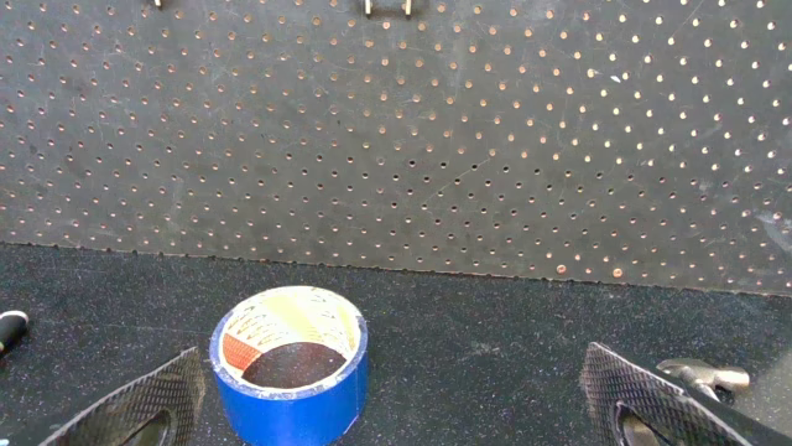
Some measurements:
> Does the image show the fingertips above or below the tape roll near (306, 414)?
Above
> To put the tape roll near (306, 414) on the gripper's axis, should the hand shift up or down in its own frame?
Down
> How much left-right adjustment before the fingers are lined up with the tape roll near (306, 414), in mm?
Left by 48 millimetres
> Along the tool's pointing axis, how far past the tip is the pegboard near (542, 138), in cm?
24.7 centimetres
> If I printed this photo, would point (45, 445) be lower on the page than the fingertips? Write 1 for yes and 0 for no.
1
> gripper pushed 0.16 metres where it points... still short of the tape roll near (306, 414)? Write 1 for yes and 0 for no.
0
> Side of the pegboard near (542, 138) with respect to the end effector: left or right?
Right
